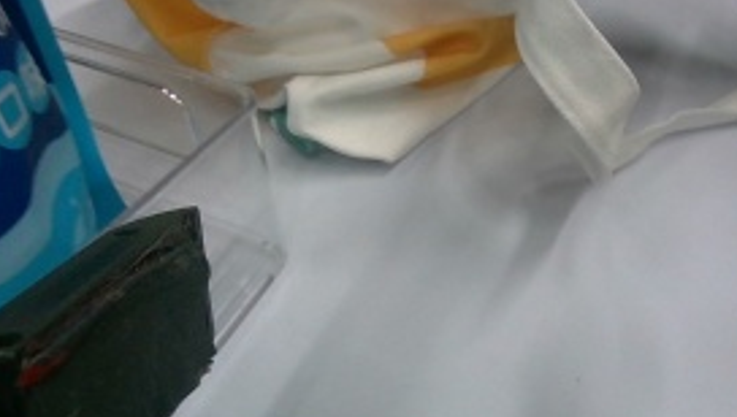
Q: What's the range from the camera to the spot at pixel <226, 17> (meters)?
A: 0.239 meters
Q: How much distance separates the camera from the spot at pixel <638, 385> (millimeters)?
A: 195 millimeters
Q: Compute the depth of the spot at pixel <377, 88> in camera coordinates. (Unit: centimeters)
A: 26.7 centimeters
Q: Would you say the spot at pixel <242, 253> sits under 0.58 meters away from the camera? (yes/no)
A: yes
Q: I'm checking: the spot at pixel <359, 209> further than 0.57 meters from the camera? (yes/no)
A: no
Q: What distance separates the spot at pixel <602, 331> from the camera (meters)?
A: 0.211 meters
